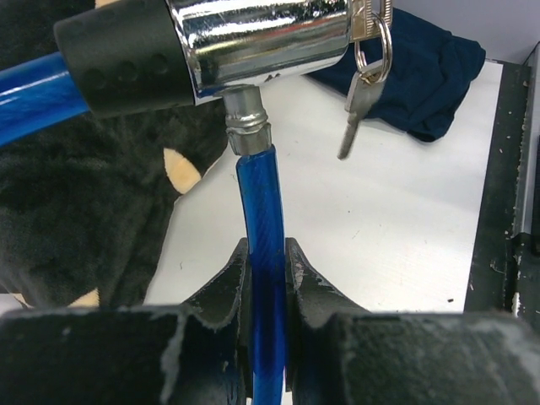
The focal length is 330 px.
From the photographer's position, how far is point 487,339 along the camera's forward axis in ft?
0.10

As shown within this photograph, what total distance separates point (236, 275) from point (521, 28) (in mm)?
694

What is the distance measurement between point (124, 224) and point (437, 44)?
520 millimetres

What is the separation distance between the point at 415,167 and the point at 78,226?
40.0 centimetres

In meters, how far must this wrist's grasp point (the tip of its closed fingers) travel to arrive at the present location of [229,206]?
0.28

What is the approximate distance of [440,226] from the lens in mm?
394

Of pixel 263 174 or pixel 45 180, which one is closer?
pixel 263 174

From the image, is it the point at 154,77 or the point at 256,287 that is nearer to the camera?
the point at 154,77

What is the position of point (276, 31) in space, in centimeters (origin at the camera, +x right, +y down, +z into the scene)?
(0.0, -3.3, 6.4)

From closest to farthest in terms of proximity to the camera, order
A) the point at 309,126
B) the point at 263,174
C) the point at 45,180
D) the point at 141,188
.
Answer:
1. the point at 263,174
2. the point at 45,180
3. the point at 141,188
4. the point at 309,126

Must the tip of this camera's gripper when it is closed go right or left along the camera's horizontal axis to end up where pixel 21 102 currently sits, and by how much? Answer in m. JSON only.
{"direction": "left", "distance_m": 0.044}

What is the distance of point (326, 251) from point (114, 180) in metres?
0.24

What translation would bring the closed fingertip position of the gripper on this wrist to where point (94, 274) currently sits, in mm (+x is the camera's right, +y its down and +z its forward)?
(-165, 48, 155)

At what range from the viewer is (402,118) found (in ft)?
1.50

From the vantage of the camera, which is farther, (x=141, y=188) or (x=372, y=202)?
(x=372, y=202)

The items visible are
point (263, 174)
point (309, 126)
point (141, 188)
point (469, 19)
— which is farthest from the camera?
point (469, 19)

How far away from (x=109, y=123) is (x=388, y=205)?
0.33 meters

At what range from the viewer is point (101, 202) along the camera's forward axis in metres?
0.31

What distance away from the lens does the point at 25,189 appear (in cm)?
27.8

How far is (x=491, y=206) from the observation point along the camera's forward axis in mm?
409

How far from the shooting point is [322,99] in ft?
1.70

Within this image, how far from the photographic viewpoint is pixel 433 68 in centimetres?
46.5

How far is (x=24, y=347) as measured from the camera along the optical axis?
3.2cm

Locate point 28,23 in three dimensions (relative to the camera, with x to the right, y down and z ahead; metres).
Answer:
(-0.231, -0.167, 0.305)

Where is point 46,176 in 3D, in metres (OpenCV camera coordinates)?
(-0.200, -0.022, 0.285)

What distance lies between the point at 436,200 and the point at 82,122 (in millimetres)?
402

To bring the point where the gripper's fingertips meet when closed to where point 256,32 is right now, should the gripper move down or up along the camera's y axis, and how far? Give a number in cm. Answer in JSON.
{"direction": "up", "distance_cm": 5.1}
